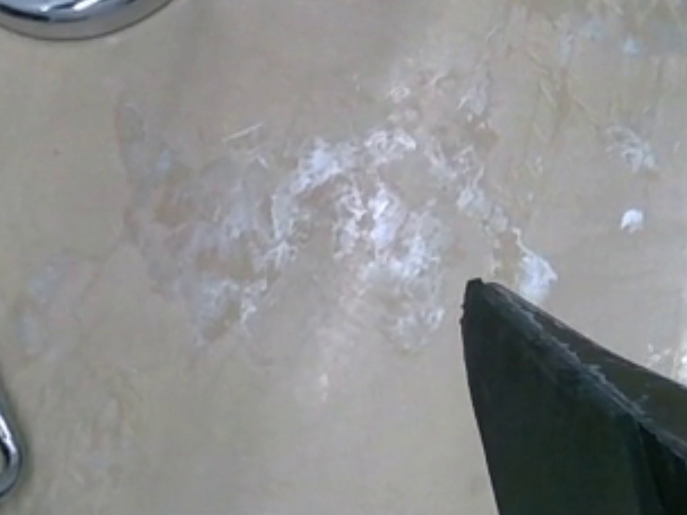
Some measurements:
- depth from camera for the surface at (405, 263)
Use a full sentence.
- The surface at (405, 263) is at a depth of 0.380 metres.
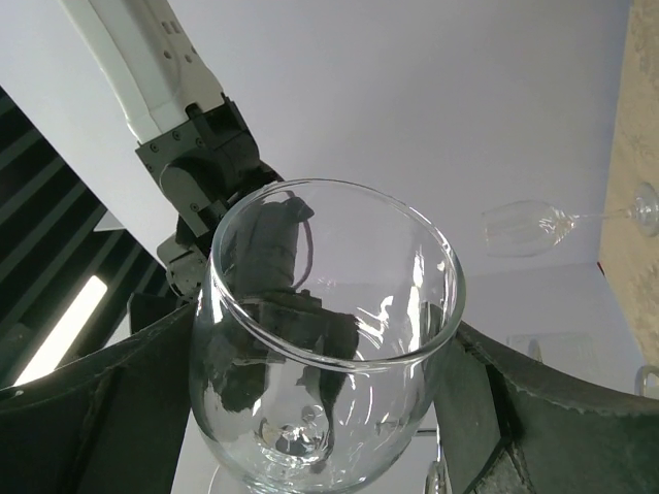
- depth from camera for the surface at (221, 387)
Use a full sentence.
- The surface at (221, 387) is at a depth of 0.098 metres.
